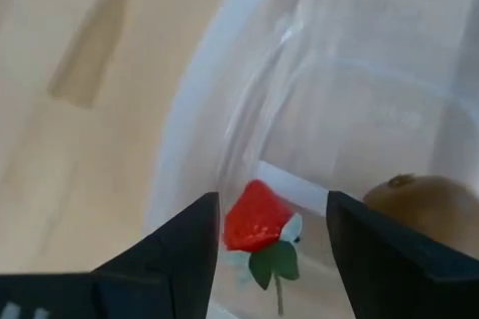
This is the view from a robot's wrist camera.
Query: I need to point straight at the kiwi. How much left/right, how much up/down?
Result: right 2.0 in; up 0.1 in
